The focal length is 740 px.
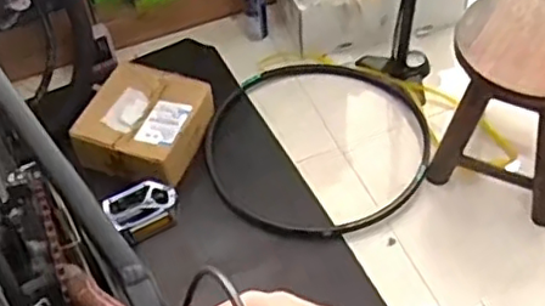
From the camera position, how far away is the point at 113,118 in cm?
189.4

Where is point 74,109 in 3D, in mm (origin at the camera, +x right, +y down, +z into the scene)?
(-540, -117, 2018)

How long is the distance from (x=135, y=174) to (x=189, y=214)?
171mm

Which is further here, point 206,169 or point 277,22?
point 277,22

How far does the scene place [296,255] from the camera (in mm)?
1786

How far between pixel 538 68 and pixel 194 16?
3.679 ft

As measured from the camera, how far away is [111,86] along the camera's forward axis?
2024 mm

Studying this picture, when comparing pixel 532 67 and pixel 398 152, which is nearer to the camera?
pixel 532 67

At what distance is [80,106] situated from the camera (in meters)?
2.021

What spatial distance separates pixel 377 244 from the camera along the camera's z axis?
173.4 cm

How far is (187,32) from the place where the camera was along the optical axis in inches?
89.79

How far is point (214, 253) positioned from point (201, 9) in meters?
0.841

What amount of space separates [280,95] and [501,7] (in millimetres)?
695

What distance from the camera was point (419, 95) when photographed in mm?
2072

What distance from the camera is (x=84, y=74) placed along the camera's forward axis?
80.51 inches

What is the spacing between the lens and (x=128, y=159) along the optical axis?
181.4cm

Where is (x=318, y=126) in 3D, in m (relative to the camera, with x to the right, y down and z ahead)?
(0.123, -0.070, 1.995)

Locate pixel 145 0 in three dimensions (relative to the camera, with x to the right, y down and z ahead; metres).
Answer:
(-0.384, -0.461, 2.244)

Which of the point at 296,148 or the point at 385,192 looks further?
the point at 385,192

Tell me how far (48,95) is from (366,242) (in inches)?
38.95

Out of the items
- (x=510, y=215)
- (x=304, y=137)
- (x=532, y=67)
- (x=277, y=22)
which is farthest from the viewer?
(x=277, y=22)

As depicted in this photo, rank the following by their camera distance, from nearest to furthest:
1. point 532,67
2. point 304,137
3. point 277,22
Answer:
point 532,67 → point 304,137 → point 277,22

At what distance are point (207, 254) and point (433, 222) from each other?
558mm
